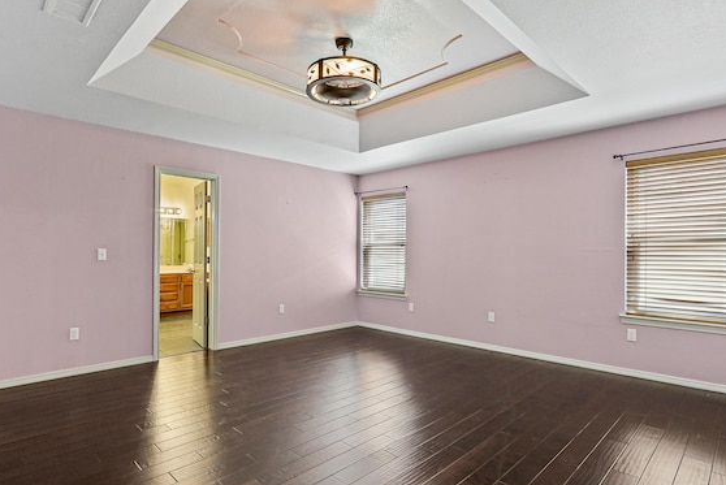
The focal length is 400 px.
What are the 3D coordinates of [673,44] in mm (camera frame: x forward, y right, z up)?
(2596, 1921, 1223)

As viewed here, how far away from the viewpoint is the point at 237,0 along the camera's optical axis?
2.79 m

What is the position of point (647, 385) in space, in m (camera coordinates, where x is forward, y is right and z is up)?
(3.74, 2.60, -1.32)

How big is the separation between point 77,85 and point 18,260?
5.60ft

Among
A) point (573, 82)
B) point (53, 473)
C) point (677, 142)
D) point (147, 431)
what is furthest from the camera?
point (677, 142)

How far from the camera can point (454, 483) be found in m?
2.09

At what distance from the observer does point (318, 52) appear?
139 inches

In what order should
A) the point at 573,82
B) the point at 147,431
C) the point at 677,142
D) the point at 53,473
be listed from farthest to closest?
the point at 677,142, the point at 573,82, the point at 147,431, the point at 53,473

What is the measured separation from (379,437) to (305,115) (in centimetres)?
341

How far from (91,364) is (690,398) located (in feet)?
18.0

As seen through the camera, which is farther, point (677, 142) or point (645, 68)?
point (677, 142)

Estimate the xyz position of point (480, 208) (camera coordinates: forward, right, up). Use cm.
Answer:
(521, 150, 43)

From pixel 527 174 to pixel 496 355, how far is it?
2.16 metres

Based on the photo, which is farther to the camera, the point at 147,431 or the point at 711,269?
the point at 711,269

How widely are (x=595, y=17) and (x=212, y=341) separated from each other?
15.5ft

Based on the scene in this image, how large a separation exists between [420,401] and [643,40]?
9.54ft

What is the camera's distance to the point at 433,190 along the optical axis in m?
5.69

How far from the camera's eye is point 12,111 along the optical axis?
3.52 m

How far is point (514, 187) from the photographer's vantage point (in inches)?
193

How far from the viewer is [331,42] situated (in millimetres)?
3367

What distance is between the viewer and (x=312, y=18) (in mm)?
3025

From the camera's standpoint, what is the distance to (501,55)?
3601mm
